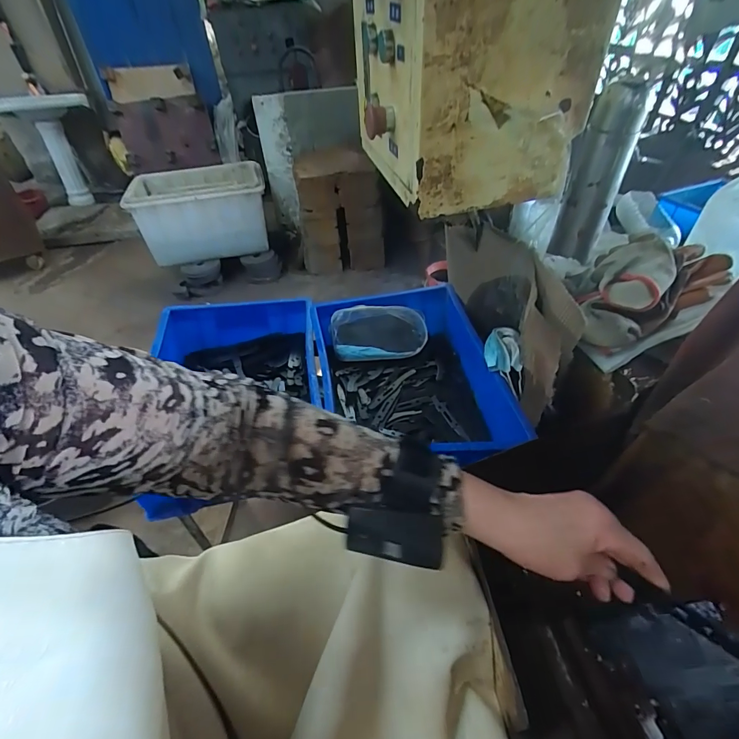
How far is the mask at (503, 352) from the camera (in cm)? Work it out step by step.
Edge pixels: (503, 327), (503, 373)
Actual size ≈ 7.7 cm
Apparent size = 373 - 327 = 46 px
Focal length ≈ 400 px
Distance = focal length * actual size / apparent size = 400 * 7.7 / 46 = 67.0 cm
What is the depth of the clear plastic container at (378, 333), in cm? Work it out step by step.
Edge pixels: (330, 334), (427, 330)
Actual size ≈ 20.3 cm
Apparent size = sqrt((427 - 330)^2 + (334 - 330)^2) = 97 px
Distance = focal length * actual size / apparent size = 400 * 20.3 / 97 = 83.7 cm
